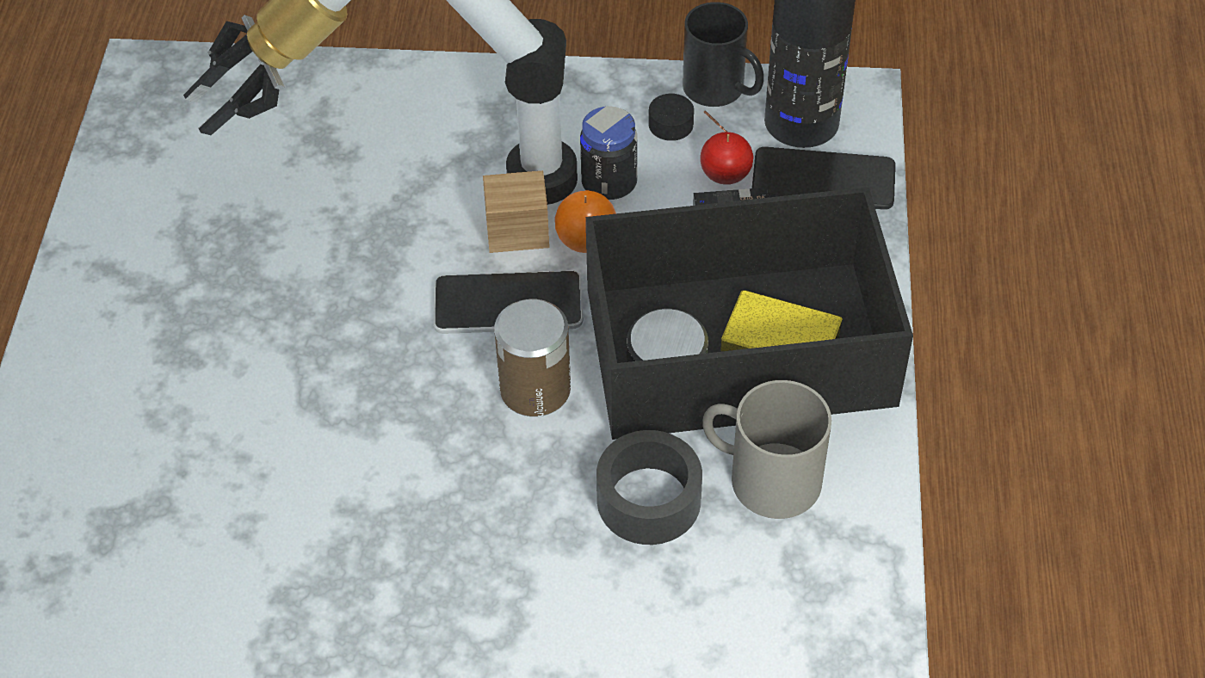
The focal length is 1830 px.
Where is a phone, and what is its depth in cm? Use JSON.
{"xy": [824, 173], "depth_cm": 208.8}
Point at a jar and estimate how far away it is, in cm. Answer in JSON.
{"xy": [608, 152], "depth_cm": 201.5}
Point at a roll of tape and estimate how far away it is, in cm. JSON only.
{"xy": [649, 457], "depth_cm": 183.7}
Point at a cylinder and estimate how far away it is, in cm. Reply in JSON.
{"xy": [670, 117], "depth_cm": 212.0}
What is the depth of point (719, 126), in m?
2.14
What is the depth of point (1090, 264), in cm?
282.5
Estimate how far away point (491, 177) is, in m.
2.01
